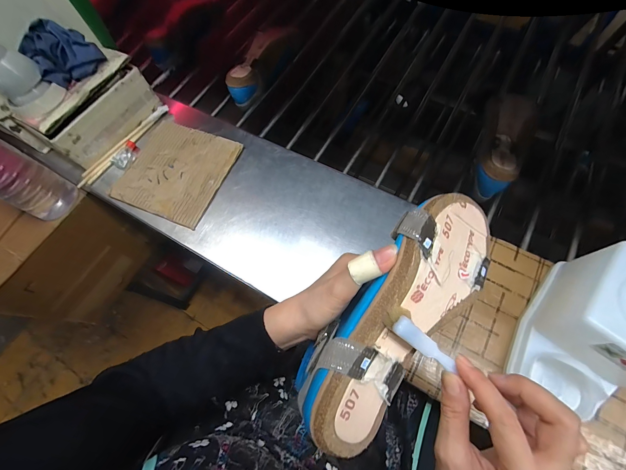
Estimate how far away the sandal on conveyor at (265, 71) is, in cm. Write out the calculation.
Opposite edges: (295, 28), (236, 106)
Real size ≈ 21.6 cm
Size in the image = √((295 - 236)² + (106 - 28)²) = 98 px
Focal length ≈ 280 px
Depth = focal length · real size / size in the image = 280 · 21.6 / 98 = 61.7 cm
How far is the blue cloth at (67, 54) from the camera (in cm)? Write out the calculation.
Opposite edges: (30, 24), (95, 73)
Real size ≈ 13.3 cm
Size in the image = √((95 - 30)² + (73 - 24)²) = 81 px
Depth = focal length · real size / size in the image = 280 · 13.3 / 81 = 46.0 cm
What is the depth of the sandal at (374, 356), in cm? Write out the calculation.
Opposite edges: (477, 204), (311, 436)
Real size ≈ 23.5 cm
Size in the image = √((477 - 311)² + (436 - 204)²) = 285 px
Depth = focal length · real size / size in the image = 280 · 23.5 / 285 = 23.1 cm
